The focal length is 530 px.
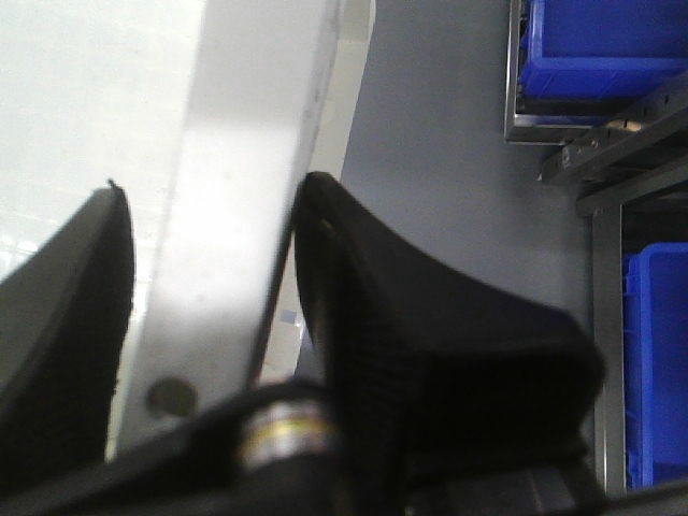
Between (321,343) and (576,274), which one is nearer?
(321,343)

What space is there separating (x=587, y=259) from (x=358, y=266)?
1.064 meters

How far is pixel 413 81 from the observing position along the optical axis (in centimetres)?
107.2

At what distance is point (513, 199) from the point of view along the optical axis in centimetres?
102.7

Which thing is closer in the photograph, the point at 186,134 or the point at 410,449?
the point at 410,449

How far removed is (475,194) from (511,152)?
0.340 ft

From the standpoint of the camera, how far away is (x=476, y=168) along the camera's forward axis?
1.029 m

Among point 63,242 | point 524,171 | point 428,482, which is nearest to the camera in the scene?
point 428,482

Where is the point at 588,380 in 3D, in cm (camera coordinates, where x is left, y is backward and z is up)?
(-2.8, -6.2, -1.6)

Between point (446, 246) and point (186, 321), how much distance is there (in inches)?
38.43

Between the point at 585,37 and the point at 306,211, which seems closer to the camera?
the point at 306,211

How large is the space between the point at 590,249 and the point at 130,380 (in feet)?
3.539

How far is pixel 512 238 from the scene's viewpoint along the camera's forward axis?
1.036 metres

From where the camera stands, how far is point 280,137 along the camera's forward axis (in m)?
0.102

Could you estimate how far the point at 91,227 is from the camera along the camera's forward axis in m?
0.097

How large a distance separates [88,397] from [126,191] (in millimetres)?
226

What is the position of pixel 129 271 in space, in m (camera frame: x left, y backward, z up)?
(0.047, -0.118, -0.007)

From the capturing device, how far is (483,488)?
0.062 meters

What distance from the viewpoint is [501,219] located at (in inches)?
40.64

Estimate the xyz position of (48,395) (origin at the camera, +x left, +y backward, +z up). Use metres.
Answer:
(0.038, -0.069, -0.020)

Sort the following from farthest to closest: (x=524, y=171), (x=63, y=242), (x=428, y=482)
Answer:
(x=524, y=171) → (x=63, y=242) → (x=428, y=482)

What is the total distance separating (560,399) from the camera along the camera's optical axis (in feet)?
0.208

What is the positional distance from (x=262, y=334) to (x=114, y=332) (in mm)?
31
